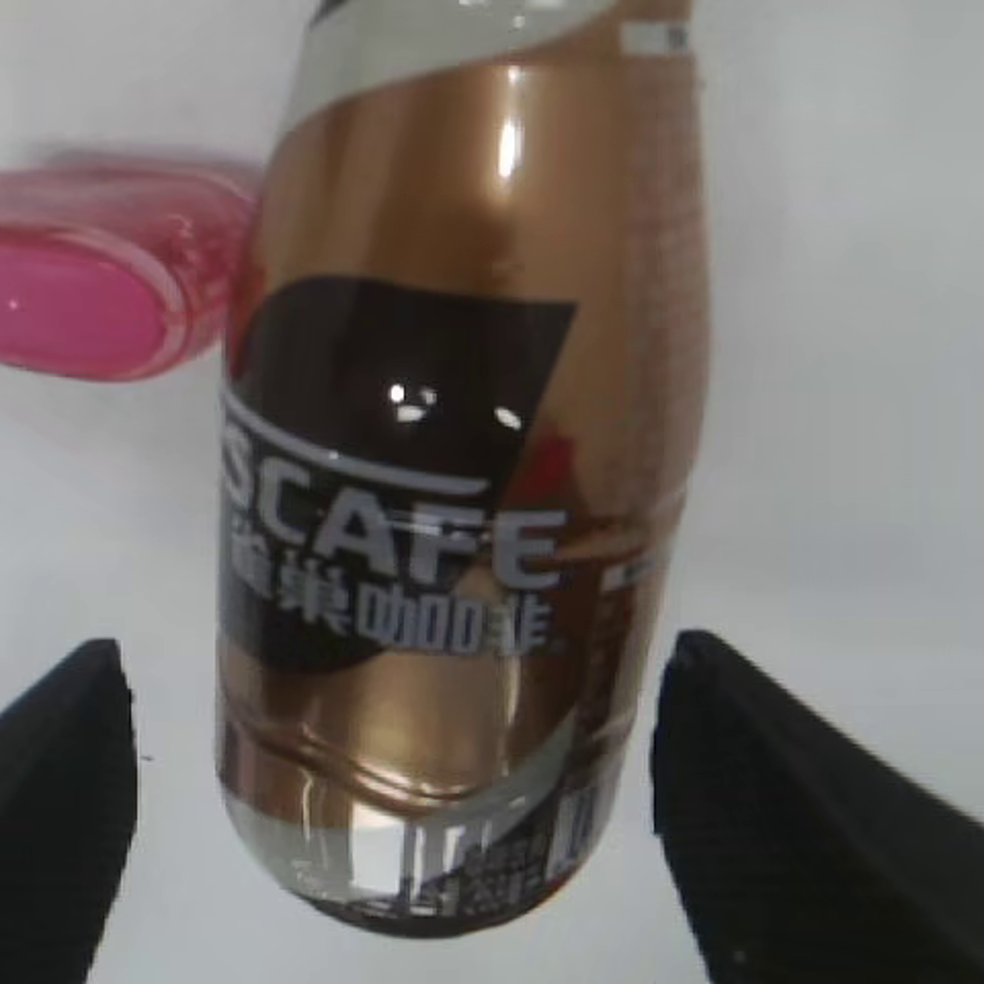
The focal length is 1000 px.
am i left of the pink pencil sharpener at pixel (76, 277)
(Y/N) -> N.
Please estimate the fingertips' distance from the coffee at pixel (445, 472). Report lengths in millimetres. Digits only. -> 33
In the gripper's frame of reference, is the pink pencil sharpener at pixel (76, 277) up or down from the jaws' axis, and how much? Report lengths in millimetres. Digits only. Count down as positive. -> -44
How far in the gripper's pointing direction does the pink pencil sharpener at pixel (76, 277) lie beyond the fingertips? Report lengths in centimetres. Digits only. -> 1.6
